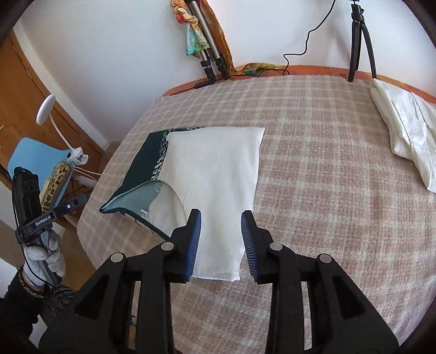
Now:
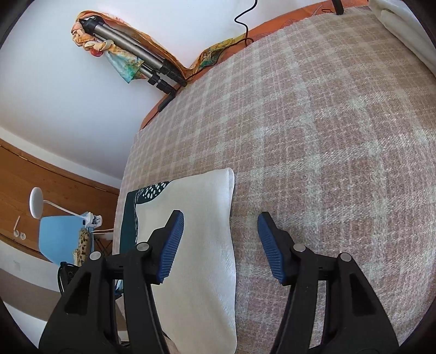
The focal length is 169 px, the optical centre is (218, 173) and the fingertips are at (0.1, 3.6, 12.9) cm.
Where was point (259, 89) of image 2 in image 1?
[286, 102]
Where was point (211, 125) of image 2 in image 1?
[249, 109]
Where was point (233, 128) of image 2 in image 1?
[266, 114]
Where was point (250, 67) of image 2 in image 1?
[283, 88]
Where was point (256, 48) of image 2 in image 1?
[290, 79]
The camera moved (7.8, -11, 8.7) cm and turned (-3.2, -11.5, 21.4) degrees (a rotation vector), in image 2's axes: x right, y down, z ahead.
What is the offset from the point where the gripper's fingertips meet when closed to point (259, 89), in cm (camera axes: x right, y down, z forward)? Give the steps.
Match in image 1: (286, 102)
Lens distortion: too large to triangulate
Depth ≈ 16.8 cm
Right of the camera ≈ 4.5 cm
Down from the camera ≈ -9.3 cm
Offset = (right, down, depth) − fingertips = (4.5, -9.3, 16.8) − (0.1, 3.6, 12.9) = (4.4, -12.9, 3.9) cm
Would closing now pinch that exact spot? no
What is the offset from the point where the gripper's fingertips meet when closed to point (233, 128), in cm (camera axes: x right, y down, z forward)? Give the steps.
Match in image 1: (266, 114)
Lens distortion: too large to triangulate
Depth ≈ 17.9 cm
Right of the camera = (x − centre x) × depth ÷ focal length = (233 − 218) × 17.9 ÷ 169 = 1.6 cm
Down from the camera = (y − centre y) × depth ÷ focal length = (128 − 173) × 17.9 ÷ 169 = -4.8 cm
Offset = (right, down, depth) − fingertips = (1.6, -4.8, 17.9) − (0.1, 3.6, 12.9) = (1.5, -8.4, 5.0) cm
Would closing now pinch that exact spot? no
